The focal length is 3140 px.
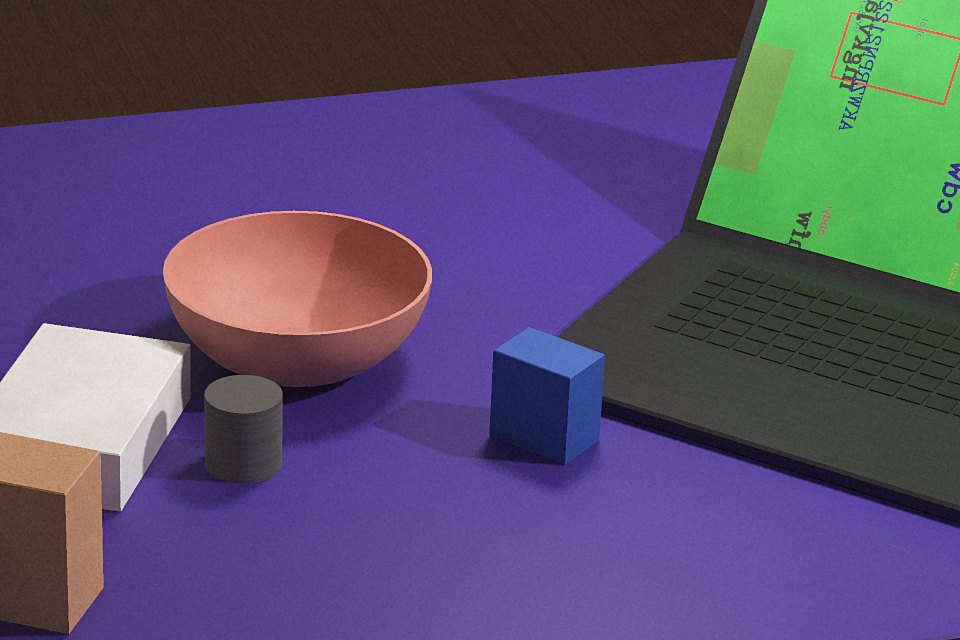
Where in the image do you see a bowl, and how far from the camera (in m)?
[297, 294], 2.064 m

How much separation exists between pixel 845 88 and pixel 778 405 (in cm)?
28.7

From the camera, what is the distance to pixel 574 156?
7.555 feet

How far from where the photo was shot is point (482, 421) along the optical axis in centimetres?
195.7

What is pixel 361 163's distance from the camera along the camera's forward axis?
2.278 metres

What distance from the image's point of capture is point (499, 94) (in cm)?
239.5

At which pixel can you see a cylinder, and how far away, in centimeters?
(243, 428), 186.3 centimeters

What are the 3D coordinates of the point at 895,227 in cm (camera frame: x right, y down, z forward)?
(28.0, -6.2, 211.7)

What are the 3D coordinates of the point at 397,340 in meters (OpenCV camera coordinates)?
(-0.052, 0.013, 1.961)

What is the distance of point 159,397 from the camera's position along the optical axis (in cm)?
189.5

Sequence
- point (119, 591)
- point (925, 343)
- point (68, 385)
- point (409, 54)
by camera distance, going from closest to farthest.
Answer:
point (119, 591), point (68, 385), point (925, 343), point (409, 54)

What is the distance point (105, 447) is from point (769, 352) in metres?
0.450

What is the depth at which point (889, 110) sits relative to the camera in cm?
213.3

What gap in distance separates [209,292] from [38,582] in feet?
1.184

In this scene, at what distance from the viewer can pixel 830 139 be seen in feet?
7.040

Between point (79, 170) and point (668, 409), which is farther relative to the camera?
point (79, 170)

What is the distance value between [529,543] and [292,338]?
204 mm

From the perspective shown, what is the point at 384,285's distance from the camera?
2.047 m

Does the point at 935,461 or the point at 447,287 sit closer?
the point at 935,461
